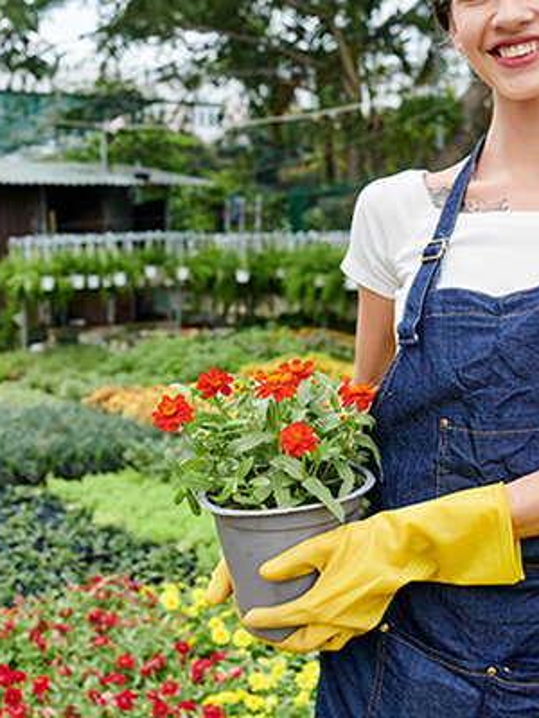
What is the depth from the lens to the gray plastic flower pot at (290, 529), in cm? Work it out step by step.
Edge pixels: (198, 492), (368, 492)
Actual size across the view ≈ 23.5 cm
Size in the image = 368 - 198 = 170 px
Focal length ≈ 800 px
Depth = focal length × actual size / size in the image = 800 × 23.5 / 170 = 110.6 cm
